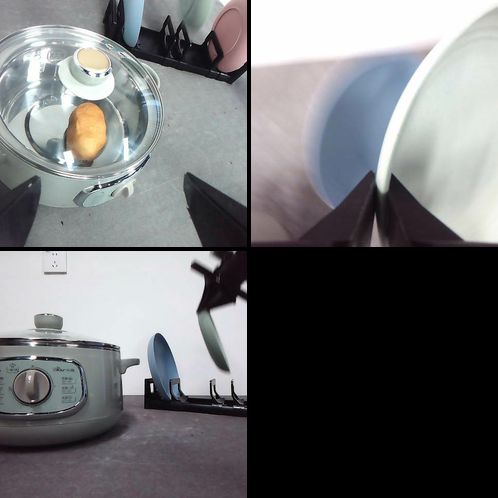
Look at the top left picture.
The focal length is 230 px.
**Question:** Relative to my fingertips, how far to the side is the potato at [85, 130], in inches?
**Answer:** left: 1.6 inches

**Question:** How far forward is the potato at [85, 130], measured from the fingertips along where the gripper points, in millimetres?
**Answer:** 199 millimetres

